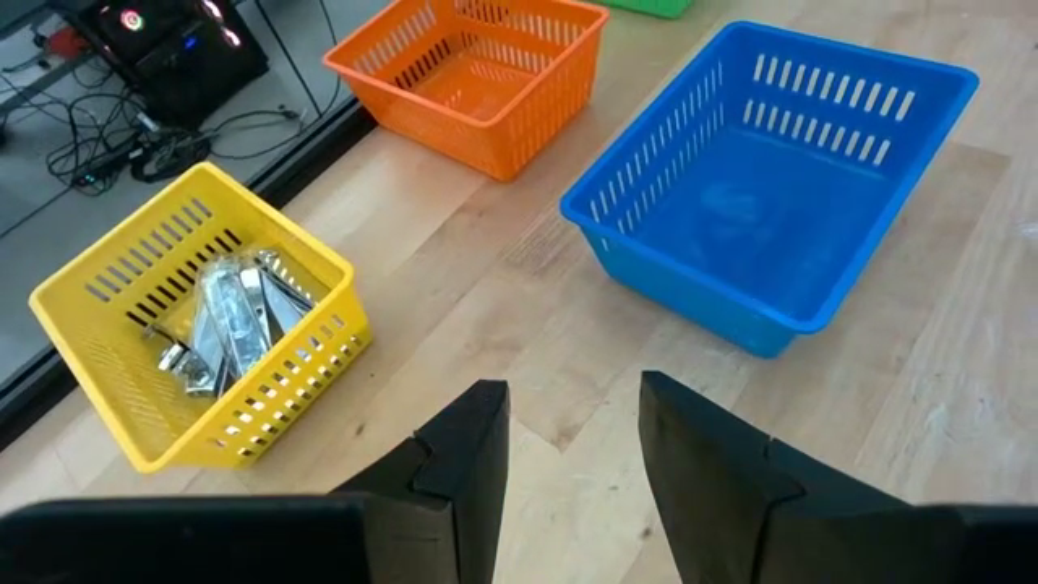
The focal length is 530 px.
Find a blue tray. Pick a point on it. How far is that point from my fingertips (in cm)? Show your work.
Where the fingertips would meet: pixel (572, 389), depth ~ 11.0 cm
Blue tray: pixel (733, 205), depth ~ 27.4 cm
Ahead = object depth - fingertip depth = 27.4 - 11.0 = 16.4 cm
Right of the fingertips ~ 10.0 cm
Down from the fingertips ~ -6.7 cm
Distance = sqrt(ahead**2 + right**2 + down**2) = sqrt(16.4**2 + 10.0**2 + (-6.7)**2) = 20.3 cm
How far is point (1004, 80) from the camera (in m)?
0.285
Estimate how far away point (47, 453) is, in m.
0.280
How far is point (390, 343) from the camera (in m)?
0.273
